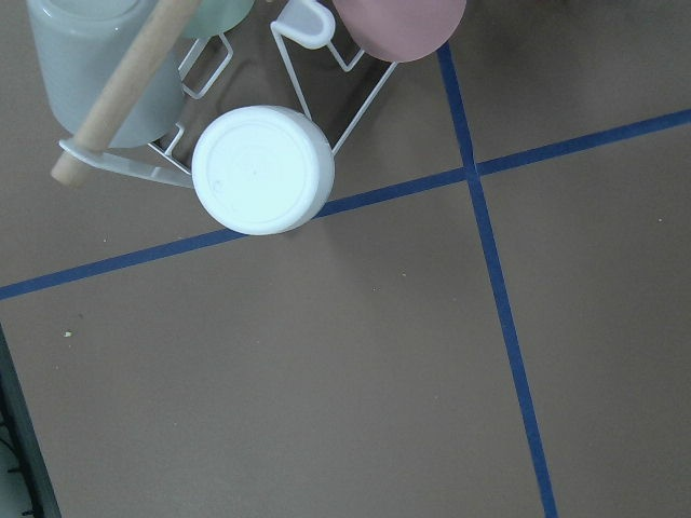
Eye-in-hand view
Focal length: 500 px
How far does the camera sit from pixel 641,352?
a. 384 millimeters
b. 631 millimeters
a

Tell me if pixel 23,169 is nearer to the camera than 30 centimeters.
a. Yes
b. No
b

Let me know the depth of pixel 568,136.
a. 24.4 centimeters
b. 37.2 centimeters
b

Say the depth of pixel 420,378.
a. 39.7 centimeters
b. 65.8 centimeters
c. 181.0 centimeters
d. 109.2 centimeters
a

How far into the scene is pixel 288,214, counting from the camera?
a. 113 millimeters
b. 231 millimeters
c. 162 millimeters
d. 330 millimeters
b

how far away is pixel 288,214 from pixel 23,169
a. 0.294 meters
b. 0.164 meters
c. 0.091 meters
a

